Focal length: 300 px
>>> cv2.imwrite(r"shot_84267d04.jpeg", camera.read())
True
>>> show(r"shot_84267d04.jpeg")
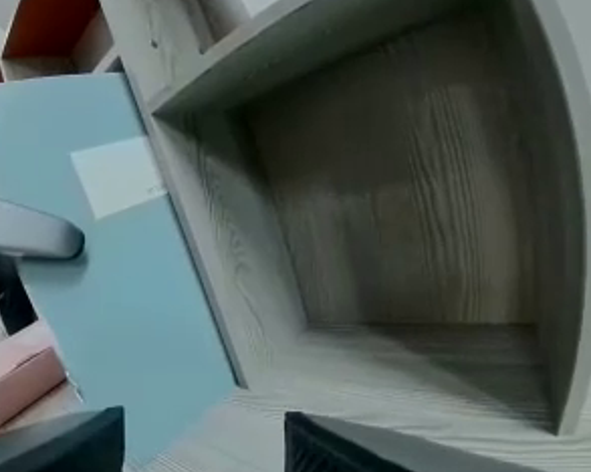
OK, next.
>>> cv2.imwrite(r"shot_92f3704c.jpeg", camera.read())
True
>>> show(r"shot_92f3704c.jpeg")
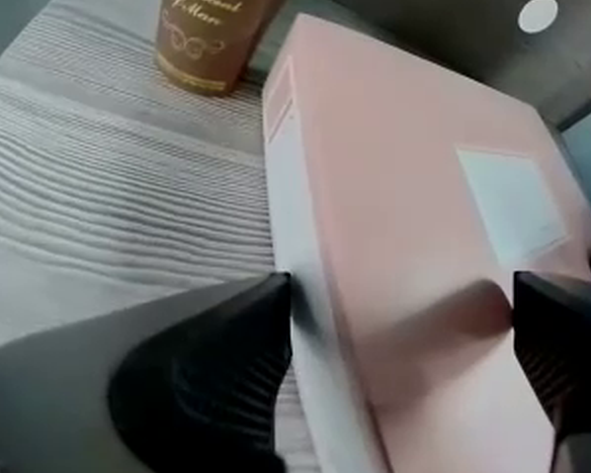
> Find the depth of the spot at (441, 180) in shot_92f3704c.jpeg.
0.092 m
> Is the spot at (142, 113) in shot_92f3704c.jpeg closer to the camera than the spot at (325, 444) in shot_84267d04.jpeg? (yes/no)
no
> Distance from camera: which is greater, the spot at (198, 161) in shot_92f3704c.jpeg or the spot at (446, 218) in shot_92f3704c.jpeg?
the spot at (198, 161) in shot_92f3704c.jpeg
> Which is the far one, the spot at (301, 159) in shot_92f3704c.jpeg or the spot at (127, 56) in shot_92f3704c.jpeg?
the spot at (127, 56) in shot_92f3704c.jpeg
